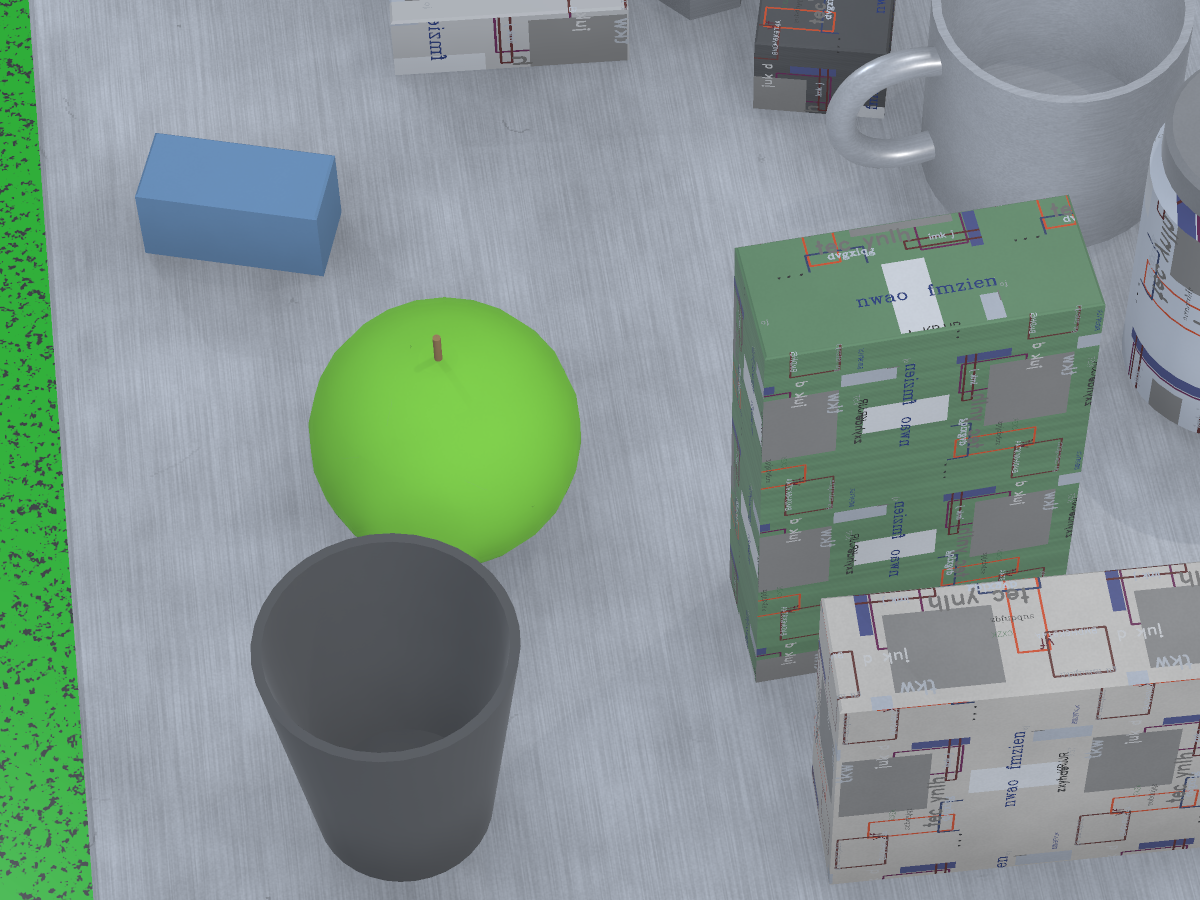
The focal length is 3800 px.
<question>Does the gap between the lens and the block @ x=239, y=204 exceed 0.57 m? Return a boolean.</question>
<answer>True</answer>
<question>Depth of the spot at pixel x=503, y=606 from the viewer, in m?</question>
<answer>Roughly 1.077 m from the viewpoint.</answer>
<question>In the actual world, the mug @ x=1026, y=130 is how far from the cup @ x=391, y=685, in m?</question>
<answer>Close to 0.274 m.</answer>
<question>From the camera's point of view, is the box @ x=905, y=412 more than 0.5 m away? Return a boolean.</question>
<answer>True</answer>
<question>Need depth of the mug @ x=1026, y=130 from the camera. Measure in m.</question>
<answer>Around 1.213 m.</answer>
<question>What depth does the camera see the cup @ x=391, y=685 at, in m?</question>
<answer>It's roughly 1.137 m from the lens.</answer>
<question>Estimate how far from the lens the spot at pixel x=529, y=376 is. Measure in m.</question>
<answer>That's 1.147 m.</answer>
